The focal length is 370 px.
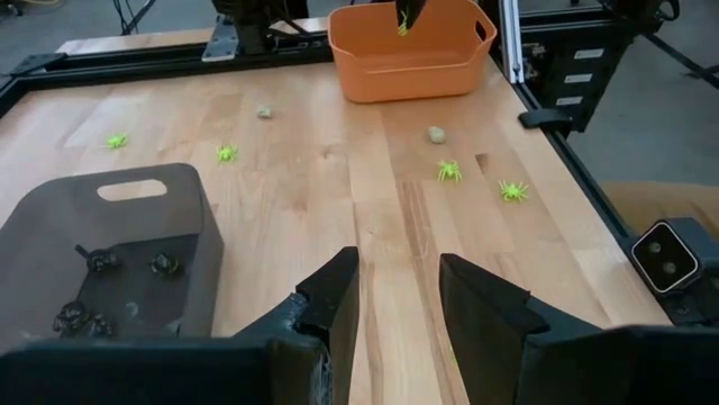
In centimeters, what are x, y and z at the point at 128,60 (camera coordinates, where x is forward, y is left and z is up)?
(59.1, 38.4, 23.9)

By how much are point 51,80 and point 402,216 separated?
59.5 cm

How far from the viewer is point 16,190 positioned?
1.346 ft

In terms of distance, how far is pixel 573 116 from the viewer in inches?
26.93

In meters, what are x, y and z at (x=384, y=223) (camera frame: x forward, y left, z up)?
(0.352, -0.022, -0.017)

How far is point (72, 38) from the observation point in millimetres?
2650

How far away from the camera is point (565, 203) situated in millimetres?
357

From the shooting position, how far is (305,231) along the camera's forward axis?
0.351 metres

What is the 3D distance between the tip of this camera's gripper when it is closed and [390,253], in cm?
22.1

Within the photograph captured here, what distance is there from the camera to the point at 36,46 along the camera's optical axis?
257.7cm

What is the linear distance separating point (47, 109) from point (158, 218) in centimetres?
36.4

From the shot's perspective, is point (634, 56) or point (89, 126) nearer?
point (89, 126)

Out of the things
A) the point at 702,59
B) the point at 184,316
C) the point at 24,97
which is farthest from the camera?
the point at 702,59

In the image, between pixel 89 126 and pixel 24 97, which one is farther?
pixel 24 97

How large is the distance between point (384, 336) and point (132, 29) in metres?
3.228

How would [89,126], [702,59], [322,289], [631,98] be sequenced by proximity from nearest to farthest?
[322,289] → [89,126] → [631,98] → [702,59]

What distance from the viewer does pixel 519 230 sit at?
1.109 ft

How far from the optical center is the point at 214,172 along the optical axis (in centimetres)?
41.5

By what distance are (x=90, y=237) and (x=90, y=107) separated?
11.81 inches

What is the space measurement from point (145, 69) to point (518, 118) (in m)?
0.551

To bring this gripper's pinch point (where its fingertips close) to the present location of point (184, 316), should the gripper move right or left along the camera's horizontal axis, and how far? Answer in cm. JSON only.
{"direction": "left", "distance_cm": 12.4}

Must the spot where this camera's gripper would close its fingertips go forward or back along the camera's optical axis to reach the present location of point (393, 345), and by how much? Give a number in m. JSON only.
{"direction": "forward", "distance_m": 0.163}

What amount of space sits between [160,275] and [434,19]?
48.9 cm

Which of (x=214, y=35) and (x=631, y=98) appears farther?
(x=631, y=98)

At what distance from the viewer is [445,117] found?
46.2 cm

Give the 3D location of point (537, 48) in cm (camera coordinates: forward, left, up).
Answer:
(60.3, -29.3, 26.1)

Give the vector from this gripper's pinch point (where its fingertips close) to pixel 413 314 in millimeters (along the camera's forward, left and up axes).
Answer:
(179, -31, -67)
